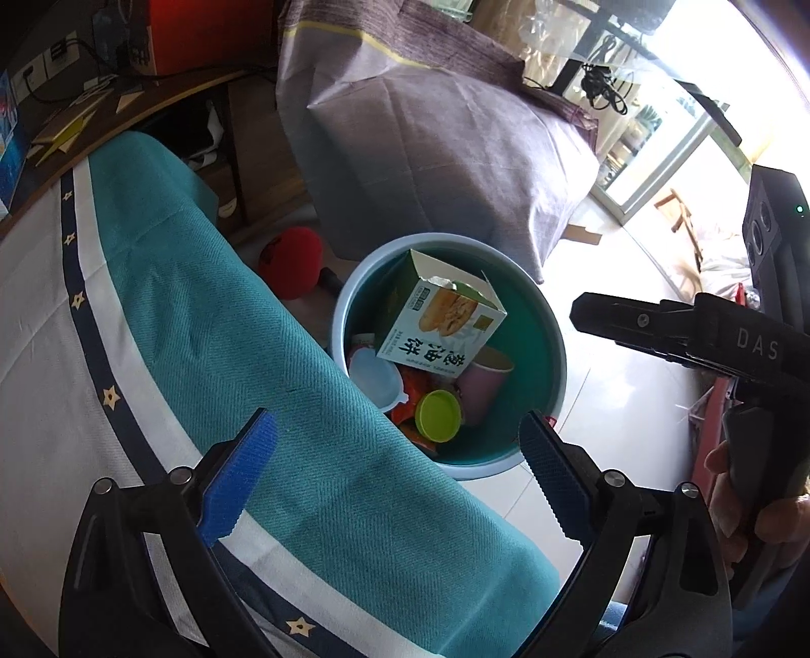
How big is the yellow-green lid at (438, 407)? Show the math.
Physical size ≈ 5.7 cm
Opposite edges: (438, 389), (438, 442)
Size in the image = 442 - 389 = 53 px
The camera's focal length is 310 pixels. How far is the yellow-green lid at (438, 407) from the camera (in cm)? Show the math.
Distance = focal length × physical size / size in the image = 310 × 5.7 / 53 = 33.3 cm
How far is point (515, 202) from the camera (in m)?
0.324
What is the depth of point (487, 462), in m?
0.237
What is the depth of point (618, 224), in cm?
131.1
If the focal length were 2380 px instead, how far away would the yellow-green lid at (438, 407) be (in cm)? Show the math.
Distance = focal length × physical size / size in the image = 2380 × 5.7 / 53 = 256.0 cm
